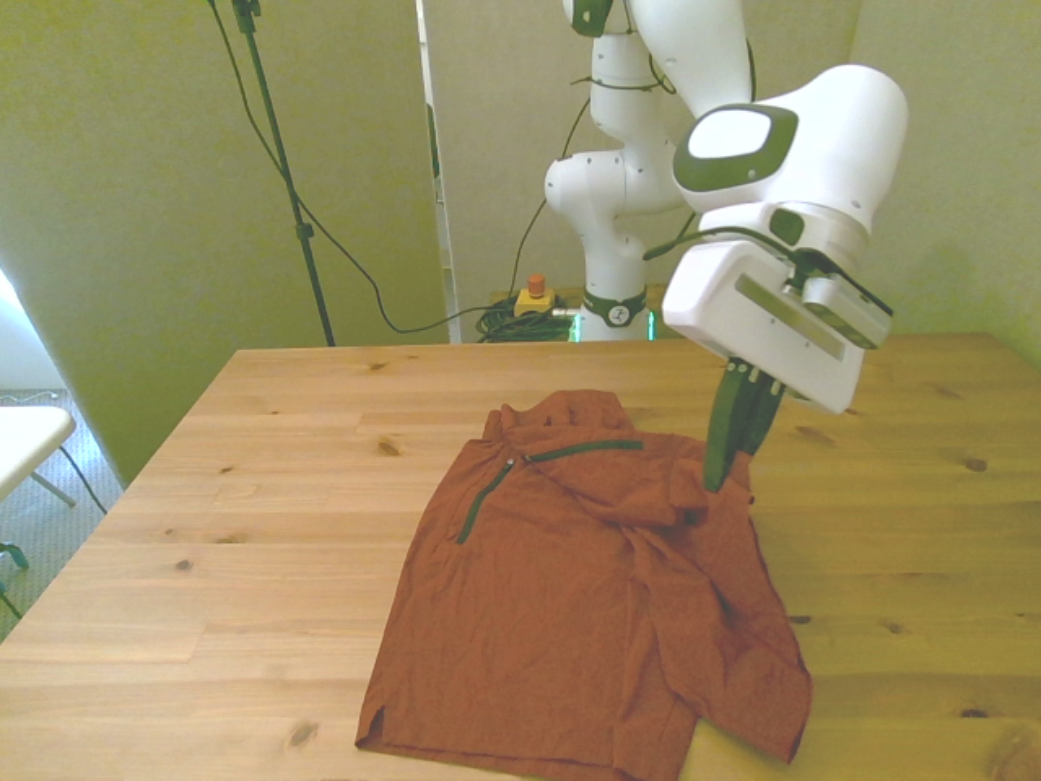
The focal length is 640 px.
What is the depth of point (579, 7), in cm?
78.3
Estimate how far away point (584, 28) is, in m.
0.812
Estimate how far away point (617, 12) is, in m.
0.785
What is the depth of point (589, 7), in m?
0.777
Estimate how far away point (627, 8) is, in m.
0.779
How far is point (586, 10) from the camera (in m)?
0.785
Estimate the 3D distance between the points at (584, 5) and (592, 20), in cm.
2.2
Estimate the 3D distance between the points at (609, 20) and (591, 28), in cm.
2.5
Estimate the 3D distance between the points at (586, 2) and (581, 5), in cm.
0.8
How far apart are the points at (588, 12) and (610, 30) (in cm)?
4.5
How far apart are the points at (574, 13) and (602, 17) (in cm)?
3.5
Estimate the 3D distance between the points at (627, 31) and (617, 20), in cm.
2.8
